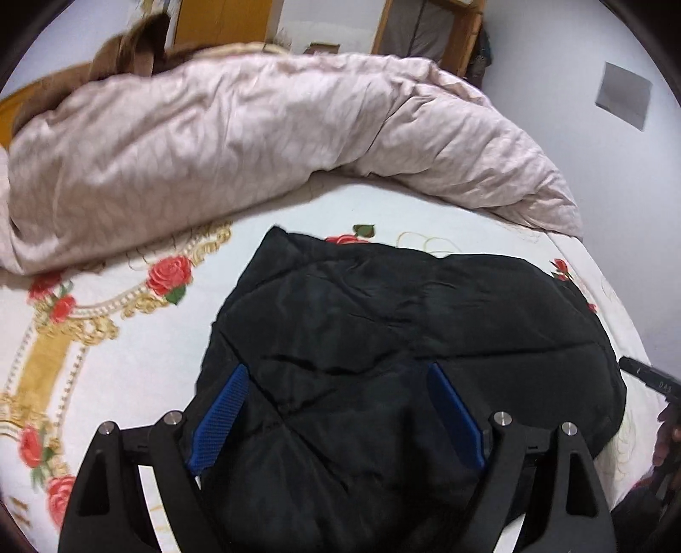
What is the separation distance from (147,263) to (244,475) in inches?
11.37

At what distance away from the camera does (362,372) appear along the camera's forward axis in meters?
0.143

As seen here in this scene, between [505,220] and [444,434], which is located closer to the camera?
[444,434]

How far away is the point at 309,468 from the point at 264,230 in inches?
12.15

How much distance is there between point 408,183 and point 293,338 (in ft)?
1.619

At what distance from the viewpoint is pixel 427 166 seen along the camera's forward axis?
1.530 ft

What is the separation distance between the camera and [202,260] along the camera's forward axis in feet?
0.963

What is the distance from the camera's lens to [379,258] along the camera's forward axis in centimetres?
21.0

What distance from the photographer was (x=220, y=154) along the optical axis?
26.7 centimetres

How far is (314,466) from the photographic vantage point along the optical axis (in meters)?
0.110

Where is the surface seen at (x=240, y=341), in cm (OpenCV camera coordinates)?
(-5.8, 3.0, 15.1)

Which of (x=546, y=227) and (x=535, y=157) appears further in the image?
(x=546, y=227)

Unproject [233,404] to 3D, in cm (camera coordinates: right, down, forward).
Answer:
(-4.2, 4.6, 9.5)

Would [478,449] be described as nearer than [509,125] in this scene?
Yes

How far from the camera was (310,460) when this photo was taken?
4.41 inches

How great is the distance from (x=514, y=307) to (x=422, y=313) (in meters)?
0.082

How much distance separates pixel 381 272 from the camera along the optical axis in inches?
7.87

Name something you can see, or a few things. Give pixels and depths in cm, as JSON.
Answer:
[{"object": "black quilted padded jacket", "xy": [383, 340], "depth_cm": 15.6}]
